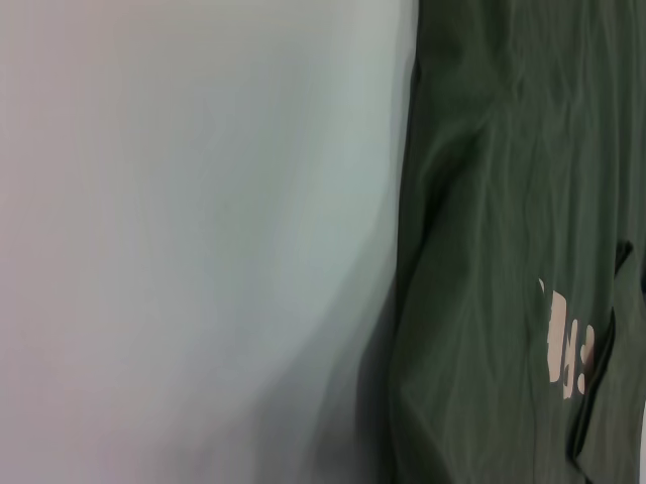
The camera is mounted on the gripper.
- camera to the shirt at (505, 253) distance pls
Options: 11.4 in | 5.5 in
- 11.4 in
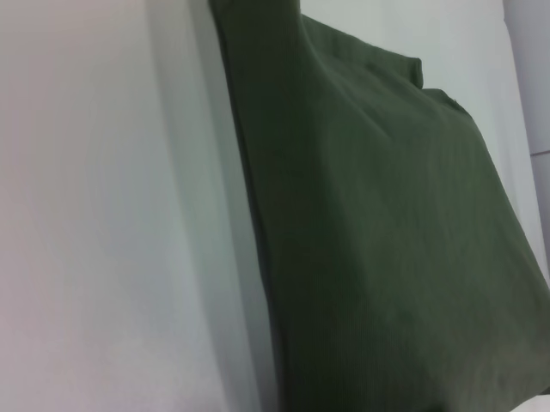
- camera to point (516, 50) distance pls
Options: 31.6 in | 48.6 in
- 31.6 in
